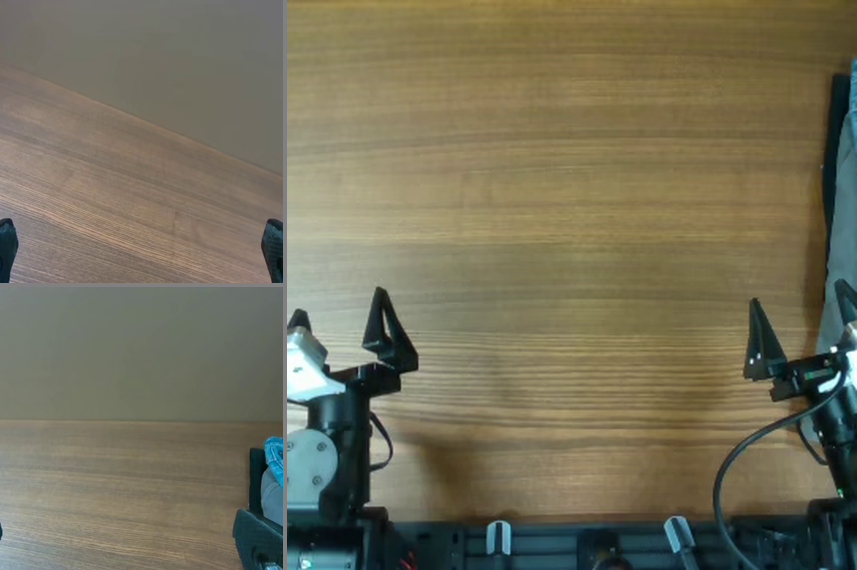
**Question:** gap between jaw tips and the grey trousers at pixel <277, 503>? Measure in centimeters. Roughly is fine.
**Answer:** 28

